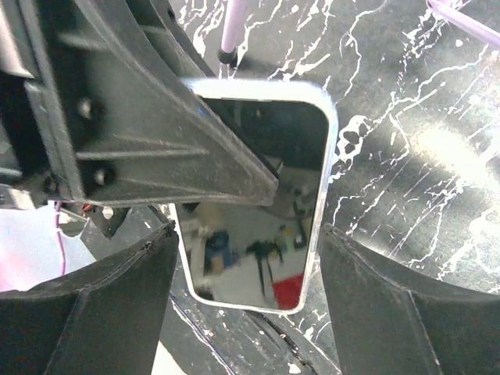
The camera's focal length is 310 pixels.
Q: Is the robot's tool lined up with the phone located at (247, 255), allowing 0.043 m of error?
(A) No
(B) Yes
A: B
